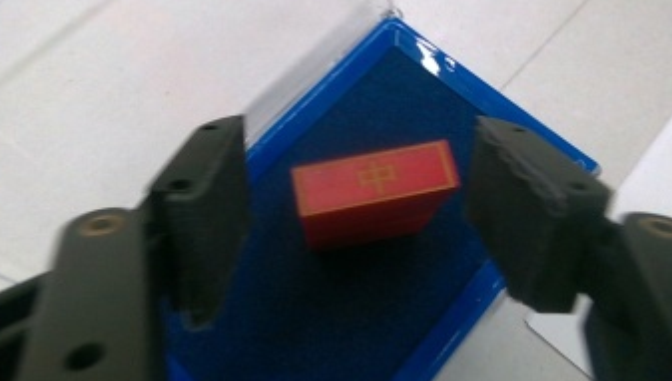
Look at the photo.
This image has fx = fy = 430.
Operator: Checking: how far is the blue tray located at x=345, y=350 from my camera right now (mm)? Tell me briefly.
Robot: In camera coordinates, the blue tray located at x=345, y=350 has a depth of 117 millimetres.
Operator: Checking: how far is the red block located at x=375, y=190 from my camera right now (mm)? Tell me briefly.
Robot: In camera coordinates, the red block located at x=375, y=190 has a depth of 90 millimetres.
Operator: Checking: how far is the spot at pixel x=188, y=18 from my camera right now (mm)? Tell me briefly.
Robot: In camera coordinates, the spot at pixel x=188, y=18 has a depth of 168 millimetres.
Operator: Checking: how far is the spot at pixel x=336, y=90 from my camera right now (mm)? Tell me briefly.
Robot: In camera coordinates, the spot at pixel x=336, y=90 has a depth of 140 millimetres.
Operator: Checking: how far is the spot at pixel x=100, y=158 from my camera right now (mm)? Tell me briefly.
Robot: In camera coordinates, the spot at pixel x=100, y=158 has a depth of 149 millimetres.
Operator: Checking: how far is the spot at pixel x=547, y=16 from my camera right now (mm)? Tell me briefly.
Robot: In camera coordinates, the spot at pixel x=547, y=16 has a depth of 168 millimetres.
